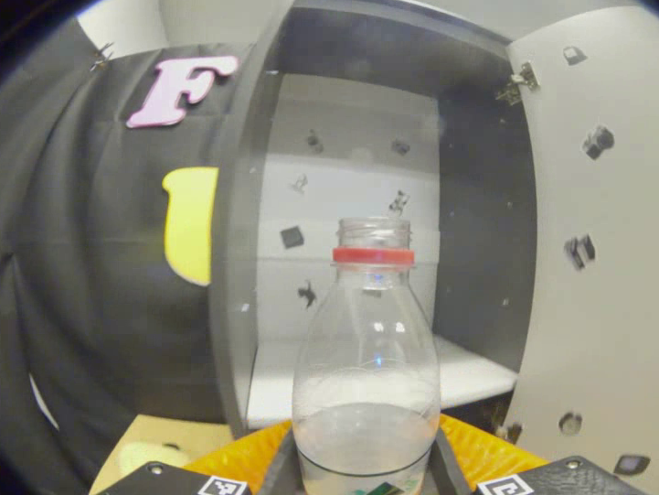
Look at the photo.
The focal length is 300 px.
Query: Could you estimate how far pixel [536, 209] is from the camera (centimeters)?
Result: Close to 31.2 cm.
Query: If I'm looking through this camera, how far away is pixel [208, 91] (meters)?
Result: Close to 0.750 m.
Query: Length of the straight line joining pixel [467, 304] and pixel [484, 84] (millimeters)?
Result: My estimate is 474 mm.
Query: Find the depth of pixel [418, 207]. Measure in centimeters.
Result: Close to 57.9 cm.
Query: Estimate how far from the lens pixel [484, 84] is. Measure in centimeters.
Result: Roughly 41.4 cm from the viewpoint.
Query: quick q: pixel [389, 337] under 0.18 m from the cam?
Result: yes
